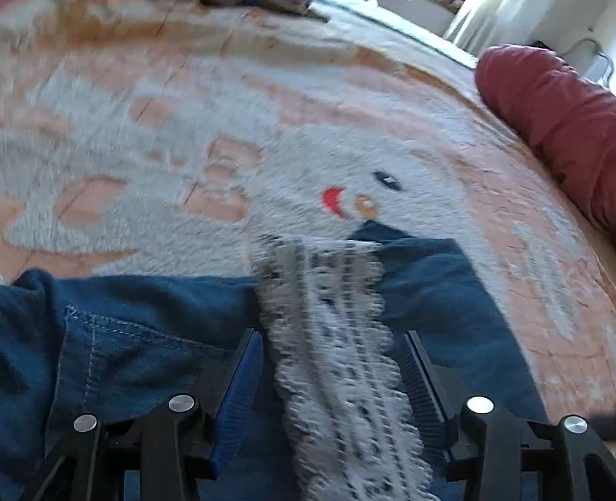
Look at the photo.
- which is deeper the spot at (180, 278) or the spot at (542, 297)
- Between the spot at (180, 278) and the spot at (542, 297), the greater distance from the camera belongs to the spot at (542, 297).
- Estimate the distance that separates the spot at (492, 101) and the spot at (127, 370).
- From the spot at (492, 101) to the spot at (127, 370) it is 37.5 in.
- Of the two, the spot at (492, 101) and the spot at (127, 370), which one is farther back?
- Depth comparison of the spot at (492, 101) and the spot at (127, 370): the farther is the spot at (492, 101).
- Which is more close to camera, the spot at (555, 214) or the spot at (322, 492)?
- When the spot at (555, 214) and the spot at (322, 492) are compared by distance to the camera, the closer is the spot at (322, 492).
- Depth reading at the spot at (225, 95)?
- In this image, the depth of the spot at (225, 95) is roughly 13.2 in.
